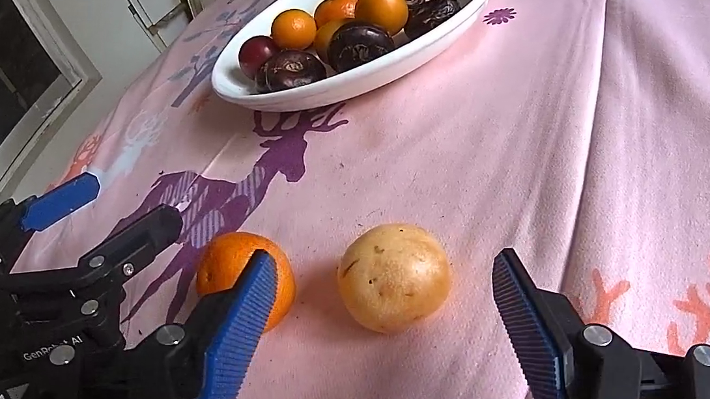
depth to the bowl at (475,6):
9.4 inches
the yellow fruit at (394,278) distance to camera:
5.2 inches
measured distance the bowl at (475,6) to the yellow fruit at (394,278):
7.1 inches
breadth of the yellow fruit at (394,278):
1.6 inches
